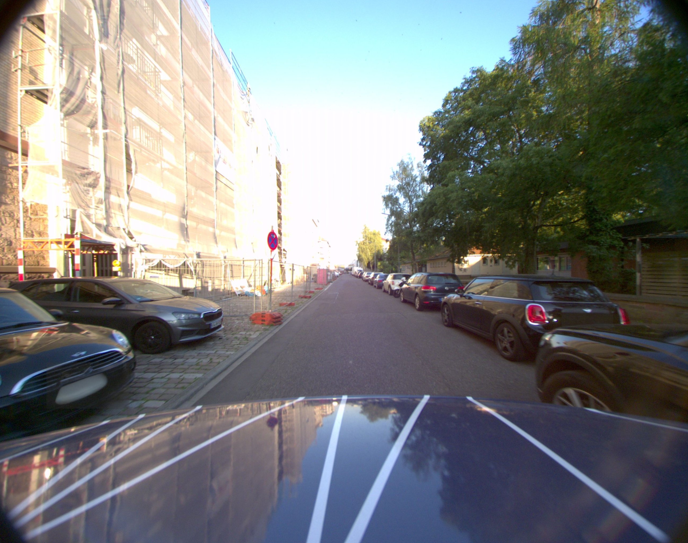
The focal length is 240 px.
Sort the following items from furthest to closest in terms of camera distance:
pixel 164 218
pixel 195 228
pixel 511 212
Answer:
pixel 195 228 → pixel 164 218 → pixel 511 212

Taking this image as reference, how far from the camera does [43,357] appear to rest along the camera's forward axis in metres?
2.44

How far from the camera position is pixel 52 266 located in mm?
7431

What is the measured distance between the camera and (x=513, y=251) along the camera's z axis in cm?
1205

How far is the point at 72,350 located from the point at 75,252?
7.06m

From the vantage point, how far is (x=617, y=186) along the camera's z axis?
576 cm

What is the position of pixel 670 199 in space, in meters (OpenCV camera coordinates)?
(6.59, -1.44, 4.87)

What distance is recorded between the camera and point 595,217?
10783mm

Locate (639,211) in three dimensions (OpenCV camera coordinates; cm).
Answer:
(966, -194, 789)

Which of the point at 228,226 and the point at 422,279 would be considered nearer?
the point at 422,279

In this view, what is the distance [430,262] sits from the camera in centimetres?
4299

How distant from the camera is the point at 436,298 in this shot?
8.41 meters

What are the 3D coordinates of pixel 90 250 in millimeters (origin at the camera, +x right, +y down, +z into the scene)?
(-7751, -625, 7460)

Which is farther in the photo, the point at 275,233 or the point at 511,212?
the point at 275,233

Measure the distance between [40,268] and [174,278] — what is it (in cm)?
526

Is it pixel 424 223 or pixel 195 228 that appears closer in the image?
pixel 195 228

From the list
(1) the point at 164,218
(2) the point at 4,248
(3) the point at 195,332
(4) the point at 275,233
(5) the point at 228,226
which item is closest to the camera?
(3) the point at 195,332

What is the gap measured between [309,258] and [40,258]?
40967 mm

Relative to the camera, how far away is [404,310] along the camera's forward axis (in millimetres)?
10092

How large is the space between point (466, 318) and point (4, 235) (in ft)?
39.0

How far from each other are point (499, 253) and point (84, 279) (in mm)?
18969

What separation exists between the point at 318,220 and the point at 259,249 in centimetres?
5256

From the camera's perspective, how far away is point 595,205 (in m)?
6.30
